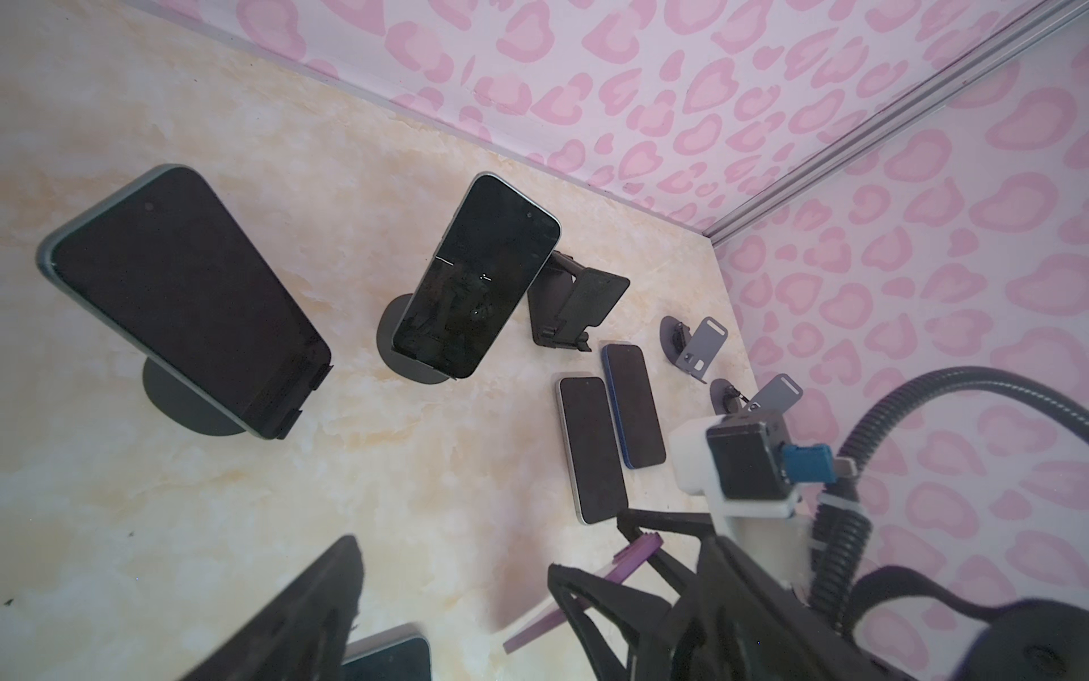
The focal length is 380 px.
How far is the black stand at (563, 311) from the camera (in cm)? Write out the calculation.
Real span ≈ 10.2 cm
Edges: (543, 346), (590, 267)
Span in pixels = √((590 - 543)² + (346 - 267)²) = 92 px
Depth = focal length × real span / span in pixels = 380 × 10.2 / 92 = 42.1 cm
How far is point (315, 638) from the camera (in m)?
0.07
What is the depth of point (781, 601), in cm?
7.0
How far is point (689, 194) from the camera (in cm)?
70.7
